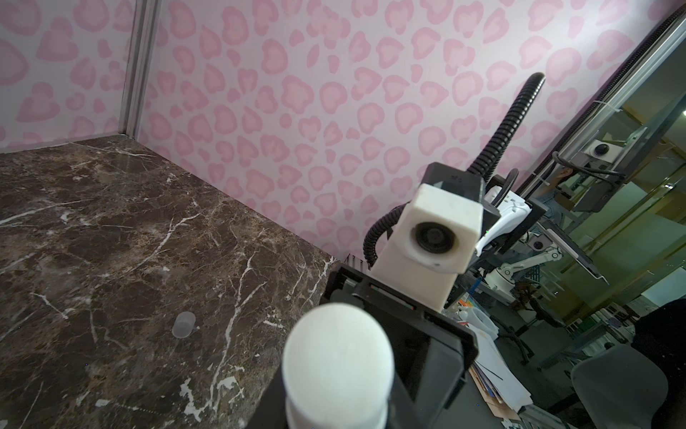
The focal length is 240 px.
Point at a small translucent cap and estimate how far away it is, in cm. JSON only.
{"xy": [183, 324], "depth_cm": 34.8}
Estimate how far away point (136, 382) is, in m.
0.289
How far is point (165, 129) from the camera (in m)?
0.683
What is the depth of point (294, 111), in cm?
64.0
